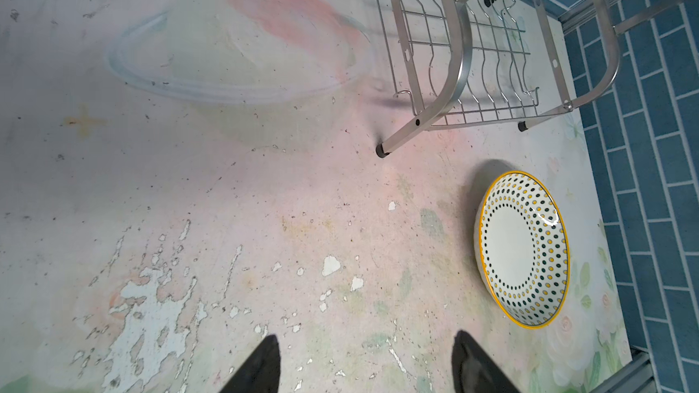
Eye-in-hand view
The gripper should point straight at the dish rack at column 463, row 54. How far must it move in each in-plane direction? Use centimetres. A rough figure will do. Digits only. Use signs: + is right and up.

(7, 7)

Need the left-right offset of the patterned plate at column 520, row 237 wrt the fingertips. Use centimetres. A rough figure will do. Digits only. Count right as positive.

24

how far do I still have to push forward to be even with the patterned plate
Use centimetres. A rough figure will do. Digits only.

28

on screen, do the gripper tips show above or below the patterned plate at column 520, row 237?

below

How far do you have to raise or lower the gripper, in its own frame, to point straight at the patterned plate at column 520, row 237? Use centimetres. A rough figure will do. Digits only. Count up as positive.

-17

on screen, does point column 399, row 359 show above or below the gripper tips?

below

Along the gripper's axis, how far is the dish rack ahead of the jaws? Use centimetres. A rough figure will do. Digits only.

16

